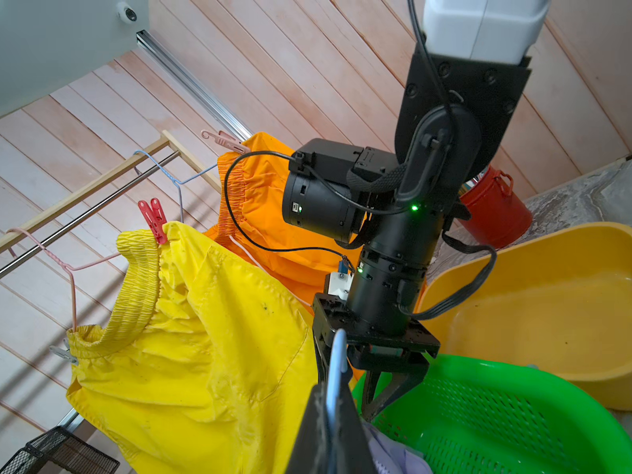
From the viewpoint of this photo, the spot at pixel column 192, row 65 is 79.9 centimeters away.
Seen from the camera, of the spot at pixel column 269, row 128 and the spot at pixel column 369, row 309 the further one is the spot at pixel column 269, row 128.
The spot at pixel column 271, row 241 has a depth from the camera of 50.9 centimeters.
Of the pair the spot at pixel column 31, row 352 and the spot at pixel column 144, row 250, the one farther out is the spot at pixel column 31, row 352.
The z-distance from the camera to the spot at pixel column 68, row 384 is 55.5 centimeters.
